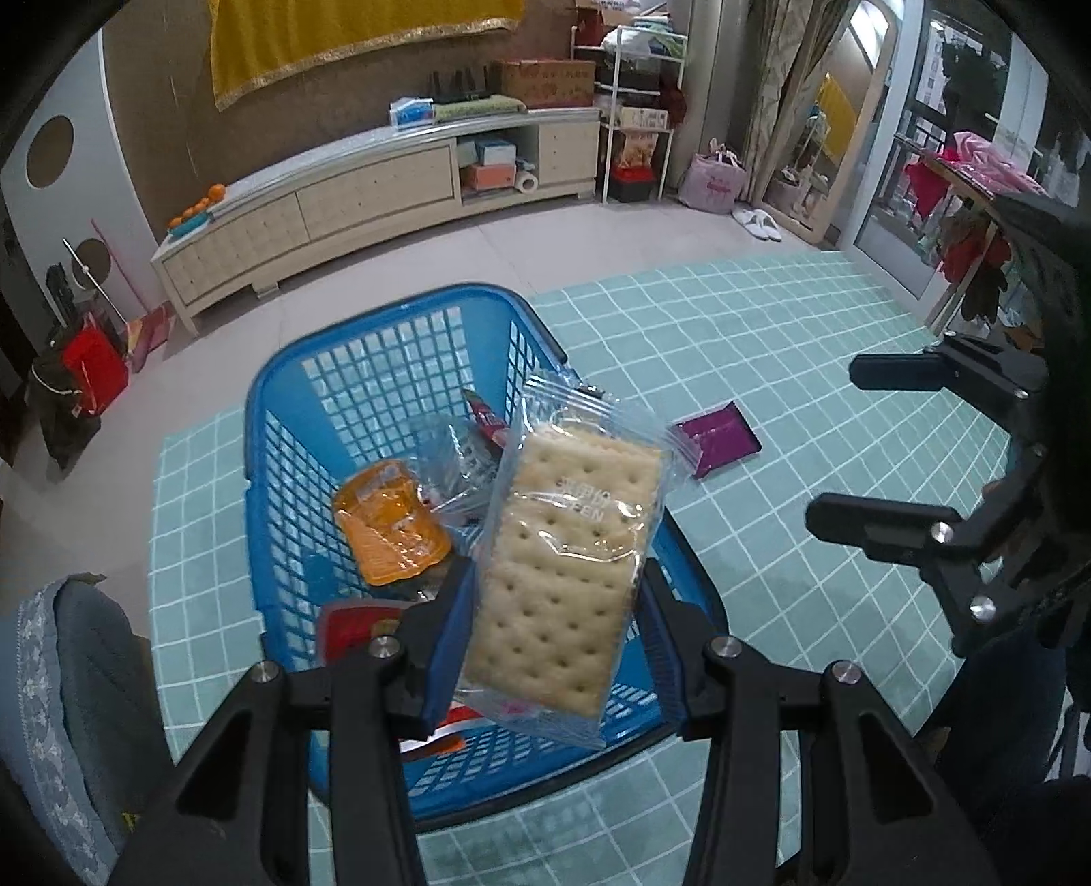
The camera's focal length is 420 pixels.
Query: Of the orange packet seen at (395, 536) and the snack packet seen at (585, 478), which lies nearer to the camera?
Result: the snack packet
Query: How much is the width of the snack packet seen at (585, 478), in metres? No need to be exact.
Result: about 0.04 m
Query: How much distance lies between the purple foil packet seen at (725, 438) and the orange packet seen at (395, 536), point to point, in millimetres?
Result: about 269 mm
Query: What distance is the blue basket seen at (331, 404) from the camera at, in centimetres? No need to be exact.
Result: about 26 cm
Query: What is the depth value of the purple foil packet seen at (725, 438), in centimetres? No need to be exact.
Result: about 33 cm
